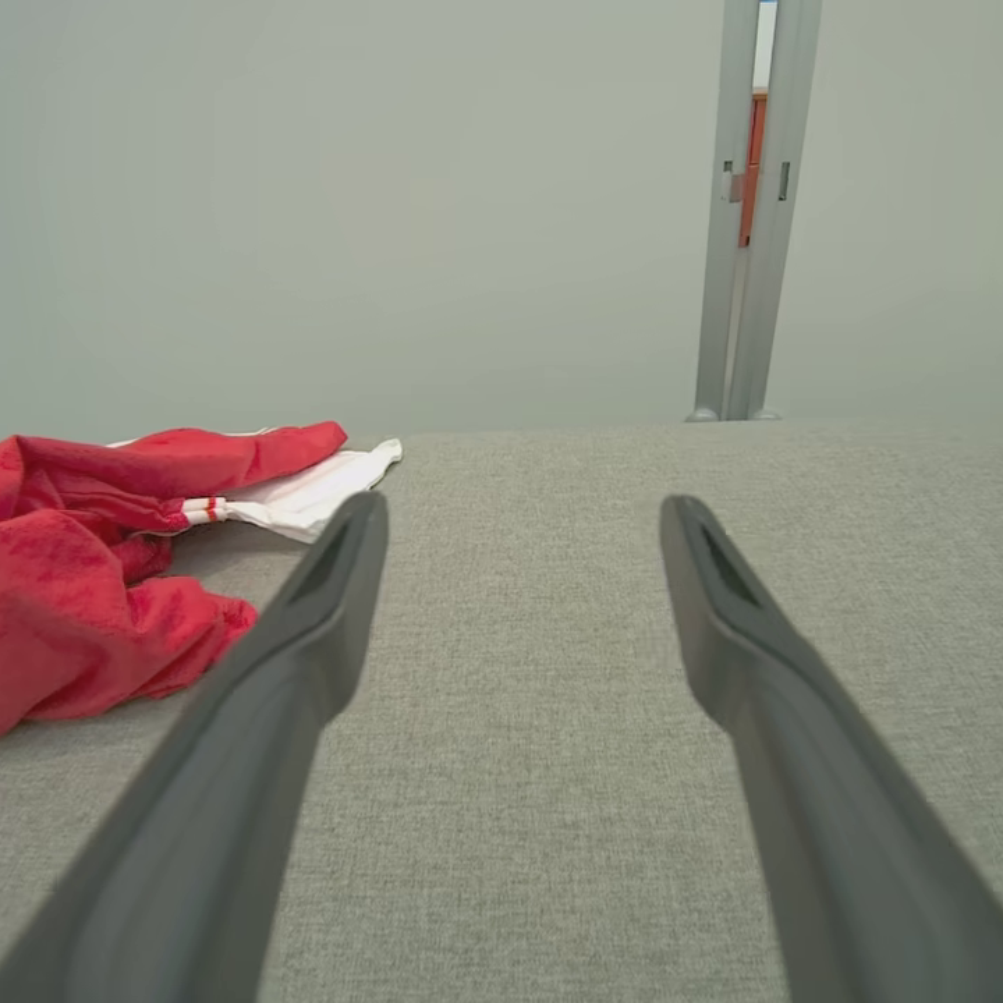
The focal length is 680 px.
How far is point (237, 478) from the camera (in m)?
0.370
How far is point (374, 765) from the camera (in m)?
0.237
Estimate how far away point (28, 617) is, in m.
0.225
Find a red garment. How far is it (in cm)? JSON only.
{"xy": [35, 628], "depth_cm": 22.8}
